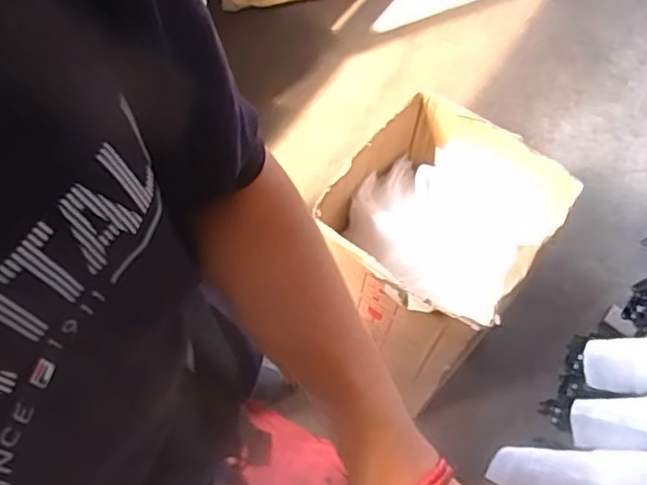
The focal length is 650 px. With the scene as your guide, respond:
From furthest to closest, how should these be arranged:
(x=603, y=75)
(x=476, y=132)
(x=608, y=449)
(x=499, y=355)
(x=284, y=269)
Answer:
1. (x=603, y=75)
2. (x=499, y=355)
3. (x=476, y=132)
4. (x=608, y=449)
5. (x=284, y=269)

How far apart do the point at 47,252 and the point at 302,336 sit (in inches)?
6.03

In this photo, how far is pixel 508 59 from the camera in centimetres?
175.4

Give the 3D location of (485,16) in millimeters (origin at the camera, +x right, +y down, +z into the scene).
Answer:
(443, -622, 1767)

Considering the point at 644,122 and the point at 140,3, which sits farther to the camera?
the point at 644,122

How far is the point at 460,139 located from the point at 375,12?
0.844 metres

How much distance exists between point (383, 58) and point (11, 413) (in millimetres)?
1640

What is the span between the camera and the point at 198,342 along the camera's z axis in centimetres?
38.8

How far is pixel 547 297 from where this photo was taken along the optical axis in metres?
1.531

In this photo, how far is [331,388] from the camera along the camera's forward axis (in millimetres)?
328

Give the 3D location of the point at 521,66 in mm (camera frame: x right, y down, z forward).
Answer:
(539, -478, 1760)

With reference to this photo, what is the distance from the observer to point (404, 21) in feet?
5.829

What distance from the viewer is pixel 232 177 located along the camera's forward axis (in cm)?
31.0

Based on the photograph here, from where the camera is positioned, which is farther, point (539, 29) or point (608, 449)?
point (539, 29)

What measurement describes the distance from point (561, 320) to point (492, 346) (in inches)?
6.44

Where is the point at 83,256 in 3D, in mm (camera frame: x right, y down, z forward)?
(-86, 5, 229)

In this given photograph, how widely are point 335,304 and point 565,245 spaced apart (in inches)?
53.28

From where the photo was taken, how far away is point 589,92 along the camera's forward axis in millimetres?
1712

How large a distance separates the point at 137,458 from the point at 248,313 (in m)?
0.089

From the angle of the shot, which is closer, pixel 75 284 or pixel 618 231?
pixel 75 284

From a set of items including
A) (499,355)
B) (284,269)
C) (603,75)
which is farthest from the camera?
(603,75)

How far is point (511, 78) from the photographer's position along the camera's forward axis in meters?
1.743

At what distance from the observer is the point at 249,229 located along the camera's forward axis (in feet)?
1.122
